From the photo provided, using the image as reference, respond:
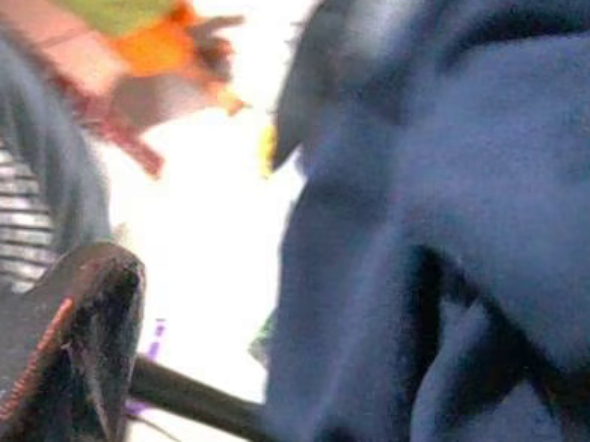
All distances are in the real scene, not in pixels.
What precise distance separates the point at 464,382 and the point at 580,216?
0.106 ft

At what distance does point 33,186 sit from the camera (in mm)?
256

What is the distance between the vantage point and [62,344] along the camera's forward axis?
6.8 centimetres

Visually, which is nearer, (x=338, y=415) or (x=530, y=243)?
(x=530, y=243)

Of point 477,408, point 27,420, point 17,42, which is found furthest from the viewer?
point 17,42

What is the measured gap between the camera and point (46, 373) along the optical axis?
2.55 inches

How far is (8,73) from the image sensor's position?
0.234 meters

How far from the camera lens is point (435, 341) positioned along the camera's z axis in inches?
4.01

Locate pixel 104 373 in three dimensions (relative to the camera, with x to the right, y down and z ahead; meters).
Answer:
(-0.026, 0.021, 0.082)

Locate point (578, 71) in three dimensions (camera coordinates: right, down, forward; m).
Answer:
(0.043, -0.023, 0.094)

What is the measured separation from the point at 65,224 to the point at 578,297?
0.235 metres

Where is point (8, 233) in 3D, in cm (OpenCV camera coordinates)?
(-12.3, 0.5, 26.2)

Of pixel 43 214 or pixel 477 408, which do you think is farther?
pixel 43 214

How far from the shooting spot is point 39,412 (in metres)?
0.064

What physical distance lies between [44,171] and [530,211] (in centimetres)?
22.3

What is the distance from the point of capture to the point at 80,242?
0.866 ft

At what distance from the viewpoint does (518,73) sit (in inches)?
3.74

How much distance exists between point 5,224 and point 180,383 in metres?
0.263

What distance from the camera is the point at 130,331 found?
0.307ft

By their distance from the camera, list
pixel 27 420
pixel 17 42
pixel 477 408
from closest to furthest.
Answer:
pixel 27 420, pixel 477 408, pixel 17 42

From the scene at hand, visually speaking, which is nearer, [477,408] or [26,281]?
[477,408]

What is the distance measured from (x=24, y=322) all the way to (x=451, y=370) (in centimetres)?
5.9

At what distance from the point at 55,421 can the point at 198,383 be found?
45.7cm
